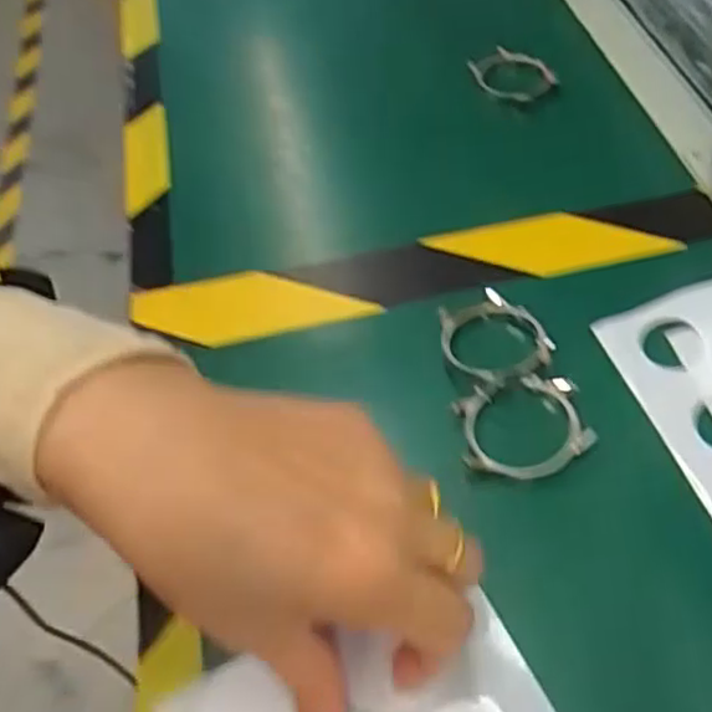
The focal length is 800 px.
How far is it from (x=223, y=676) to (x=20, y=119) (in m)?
1.853

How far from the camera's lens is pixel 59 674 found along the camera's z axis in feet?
3.485

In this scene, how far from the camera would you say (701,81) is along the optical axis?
1.518 feet

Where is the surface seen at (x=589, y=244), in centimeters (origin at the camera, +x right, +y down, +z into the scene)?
(12.0, -5.7, 39.0)

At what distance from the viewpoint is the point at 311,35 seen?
95.9 cm

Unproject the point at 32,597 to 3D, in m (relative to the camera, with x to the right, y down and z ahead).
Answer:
(-0.380, 0.290, 1.094)

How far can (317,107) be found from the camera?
1079 millimetres

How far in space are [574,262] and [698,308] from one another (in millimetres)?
67

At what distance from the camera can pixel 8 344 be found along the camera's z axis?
0.251 metres

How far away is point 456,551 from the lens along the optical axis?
0.255 metres

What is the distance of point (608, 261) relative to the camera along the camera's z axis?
38.6 cm

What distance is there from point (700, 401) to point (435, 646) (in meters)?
0.166

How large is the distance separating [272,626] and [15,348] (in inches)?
4.22

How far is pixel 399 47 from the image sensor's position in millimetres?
959

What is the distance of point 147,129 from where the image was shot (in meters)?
0.485

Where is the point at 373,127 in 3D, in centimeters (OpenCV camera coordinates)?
(2.9, -31.7, 109.3)
